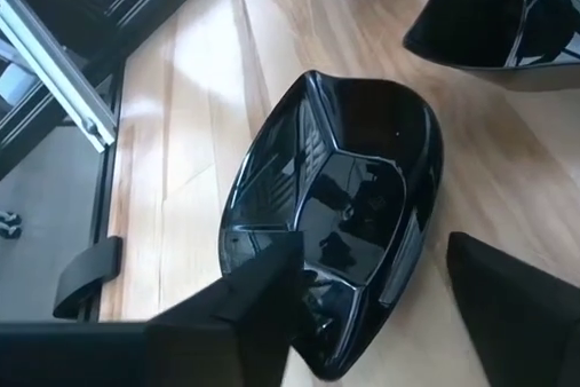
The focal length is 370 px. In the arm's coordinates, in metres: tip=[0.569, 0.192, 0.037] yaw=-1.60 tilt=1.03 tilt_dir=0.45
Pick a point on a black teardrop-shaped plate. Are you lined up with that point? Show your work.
Black teardrop-shaped plate: pixel (336, 181)
Going straight down, the gripper lands at: (374, 244)
Offset right in the picture ~ -0.002 m
Offset up in the picture ~ 0.015 m
Picture right, in the arm's axes = (cos(yaw), sin(yaw)) = (cos(-1.60), sin(-1.60)) = (-0.029, -1.000)
Picture up, in the arm's axes = (-sin(yaw), cos(yaw)) = (1.000, -0.029)
Move = offset right * picture right + offset up * picture up = -0.002 * (-0.029, -1.000) + 0.015 * (1.000, -0.029) = (0.015, 0.002) m
New position = tip + move = (0.569, 0.192) + (0.015, 0.002) = (0.584, 0.194) m
Length of the move = sqrt(0.015**2 + 0.002**2) = 0.015 m
Lined up (within 0.02 m)? 0.015 < 0.02, so yes
